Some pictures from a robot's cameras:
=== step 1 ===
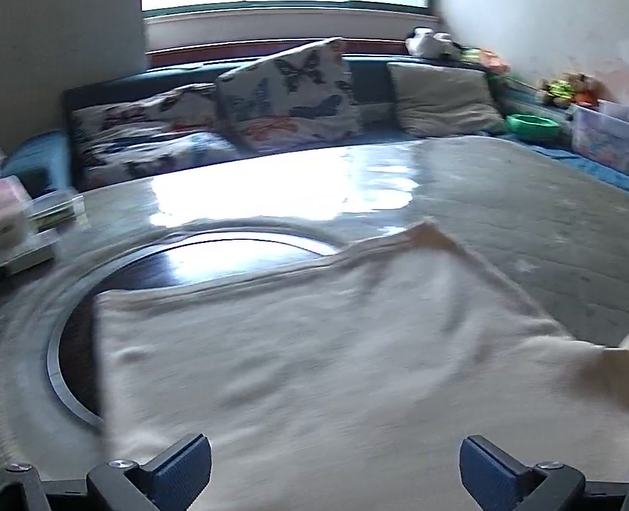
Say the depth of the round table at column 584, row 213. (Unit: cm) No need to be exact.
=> 49 centimeters
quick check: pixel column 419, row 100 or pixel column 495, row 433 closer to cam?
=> Pixel column 495, row 433
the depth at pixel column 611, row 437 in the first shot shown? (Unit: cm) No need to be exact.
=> 19 centimeters
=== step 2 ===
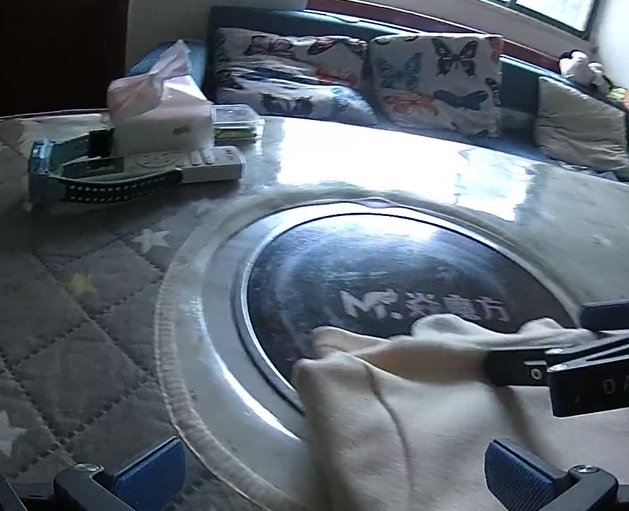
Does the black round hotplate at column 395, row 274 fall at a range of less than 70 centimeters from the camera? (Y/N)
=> Y
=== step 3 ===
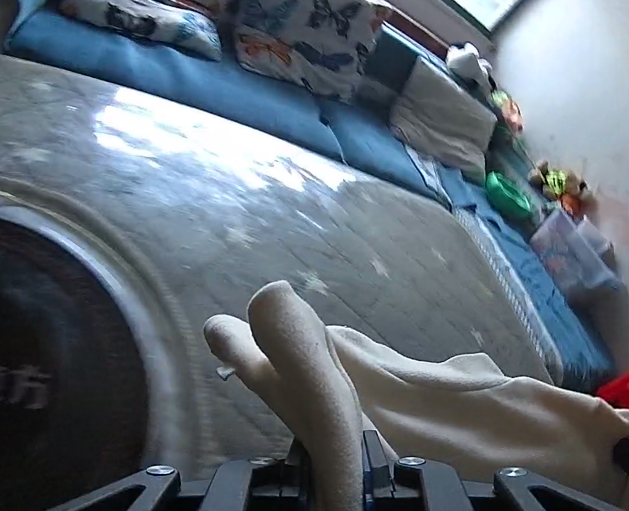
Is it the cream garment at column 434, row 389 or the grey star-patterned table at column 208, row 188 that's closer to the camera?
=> The cream garment
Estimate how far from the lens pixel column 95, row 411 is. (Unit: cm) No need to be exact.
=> 21 centimeters
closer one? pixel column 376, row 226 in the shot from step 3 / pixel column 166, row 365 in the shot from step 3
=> Pixel column 166, row 365 in the shot from step 3
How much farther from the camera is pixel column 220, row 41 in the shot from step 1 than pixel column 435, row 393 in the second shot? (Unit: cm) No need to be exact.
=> 228 centimeters
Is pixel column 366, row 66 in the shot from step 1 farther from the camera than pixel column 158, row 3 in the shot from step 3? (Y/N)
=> Y
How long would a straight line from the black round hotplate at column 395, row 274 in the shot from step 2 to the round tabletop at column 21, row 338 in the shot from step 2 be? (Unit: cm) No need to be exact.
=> 23 centimeters
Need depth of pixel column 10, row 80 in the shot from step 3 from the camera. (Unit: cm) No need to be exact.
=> 35 centimeters
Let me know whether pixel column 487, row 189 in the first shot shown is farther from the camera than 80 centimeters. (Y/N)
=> N
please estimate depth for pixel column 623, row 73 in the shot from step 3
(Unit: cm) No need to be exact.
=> 203 centimeters
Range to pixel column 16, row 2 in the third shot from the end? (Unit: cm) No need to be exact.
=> 150 centimeters
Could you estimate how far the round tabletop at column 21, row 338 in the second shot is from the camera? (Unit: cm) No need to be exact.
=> 20 centimeters
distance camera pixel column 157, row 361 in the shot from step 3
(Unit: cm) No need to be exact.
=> 26 centimeters
